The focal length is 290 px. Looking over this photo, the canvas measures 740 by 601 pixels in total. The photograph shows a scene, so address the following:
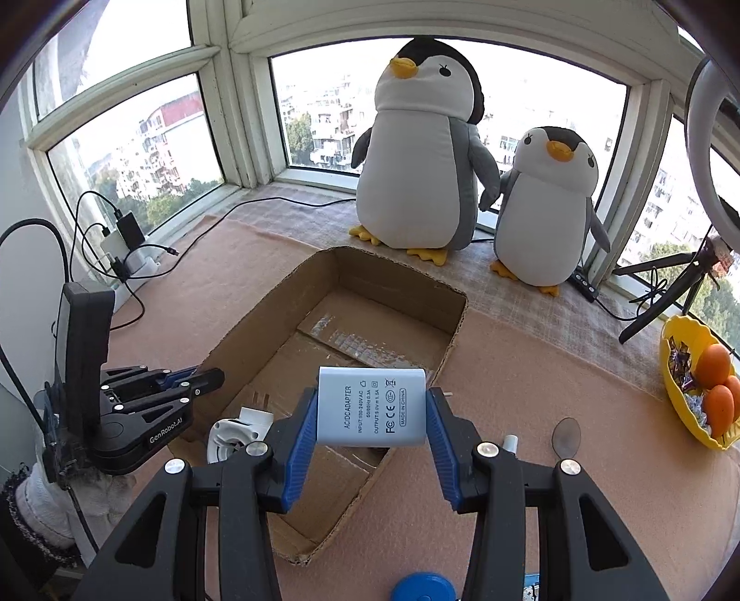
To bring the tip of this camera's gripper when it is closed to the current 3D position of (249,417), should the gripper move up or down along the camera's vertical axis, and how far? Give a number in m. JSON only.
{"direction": "down", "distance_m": 0.041}

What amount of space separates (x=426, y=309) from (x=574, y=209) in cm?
21.2

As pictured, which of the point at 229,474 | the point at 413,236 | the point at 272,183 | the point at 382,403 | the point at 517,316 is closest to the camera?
the point at 229,474

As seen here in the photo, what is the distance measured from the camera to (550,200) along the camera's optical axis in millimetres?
254

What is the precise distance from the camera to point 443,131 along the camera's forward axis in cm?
26.3

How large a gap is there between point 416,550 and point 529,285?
34.2 cm

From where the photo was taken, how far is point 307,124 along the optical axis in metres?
0.480

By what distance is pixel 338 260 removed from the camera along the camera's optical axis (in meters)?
0.316

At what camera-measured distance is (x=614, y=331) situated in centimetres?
28.8

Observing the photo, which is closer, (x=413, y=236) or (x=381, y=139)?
(x=381, y=139)

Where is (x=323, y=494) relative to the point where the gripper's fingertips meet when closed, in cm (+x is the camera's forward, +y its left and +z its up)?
(7.3, 4.0, -10.5)

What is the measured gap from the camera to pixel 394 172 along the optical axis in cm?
32.0

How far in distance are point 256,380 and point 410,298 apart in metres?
0.180

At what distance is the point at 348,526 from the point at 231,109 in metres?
0.710

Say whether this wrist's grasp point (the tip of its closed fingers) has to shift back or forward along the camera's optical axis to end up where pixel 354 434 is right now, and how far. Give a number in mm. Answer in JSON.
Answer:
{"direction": "back", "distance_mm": 22}

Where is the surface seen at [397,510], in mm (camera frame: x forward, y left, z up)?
(195, -21, -153)

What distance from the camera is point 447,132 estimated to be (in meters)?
0.263

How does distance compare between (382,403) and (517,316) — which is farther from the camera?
(517,316)

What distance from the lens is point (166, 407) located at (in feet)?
0.476

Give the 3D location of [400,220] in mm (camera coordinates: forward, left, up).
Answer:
(356, -38, 133)

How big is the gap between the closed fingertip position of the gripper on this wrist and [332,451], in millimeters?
127

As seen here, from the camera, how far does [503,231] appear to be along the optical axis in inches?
12.65

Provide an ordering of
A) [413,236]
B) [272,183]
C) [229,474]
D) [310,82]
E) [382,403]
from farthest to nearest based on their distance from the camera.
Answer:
[272,183], [310,82], [413,236], [382,403], [229,474]

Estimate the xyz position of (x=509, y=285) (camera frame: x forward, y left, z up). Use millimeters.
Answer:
(347, -183, 48)

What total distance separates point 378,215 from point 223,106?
44.9 cm

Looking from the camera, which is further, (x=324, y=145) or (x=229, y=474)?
(x=324, y=145)

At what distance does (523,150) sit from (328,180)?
0.397m
